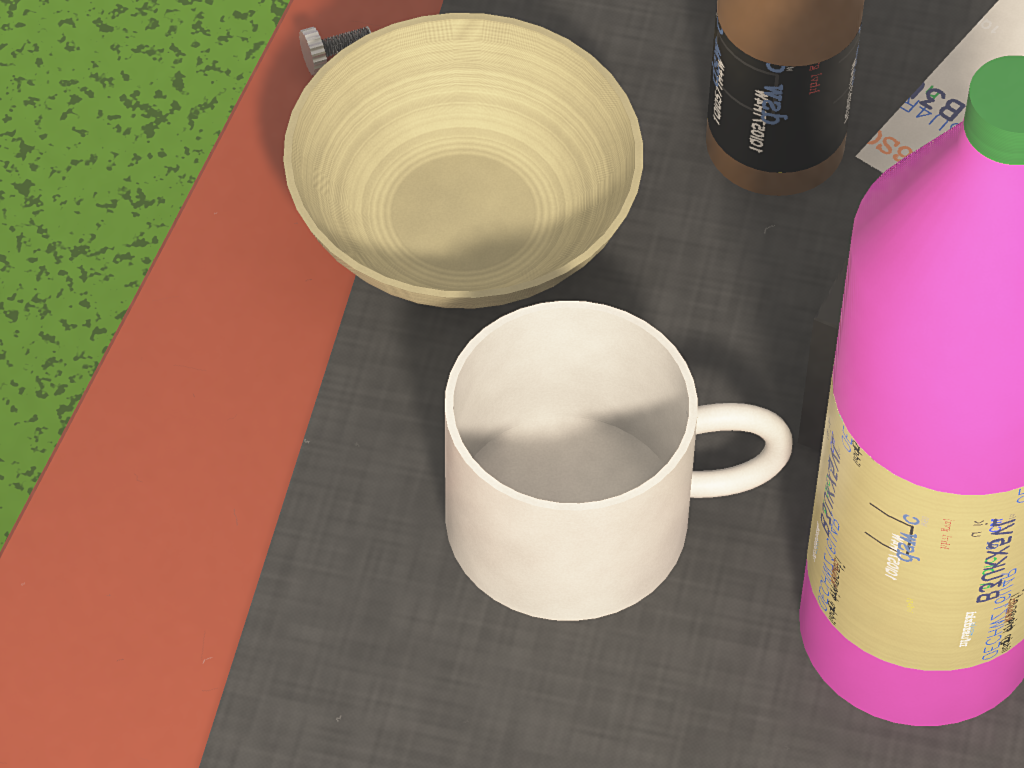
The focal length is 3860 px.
Report the depth value at the mug at (581, 441).
A: 1.46 meters B: 2.77 meters C: 5.23 meters
=> A
What distance separates the bowl at (463, 159) from the camera?
A: 2.18 meters B: 1.54 meters
=> B
Depth to the bolt at (325, 47), please.
A: 1.56 meters B: 0.77 meters C: 1.09 meters D: 2.23 meters
=> A
Camera distance of the point at (311, 13)?
A: 1.59 meters B: 2.39 meters
=> A
How far back from the lens is the point at (10, 524)?
A: 5.42 meters B: 2.56 meters
=> B
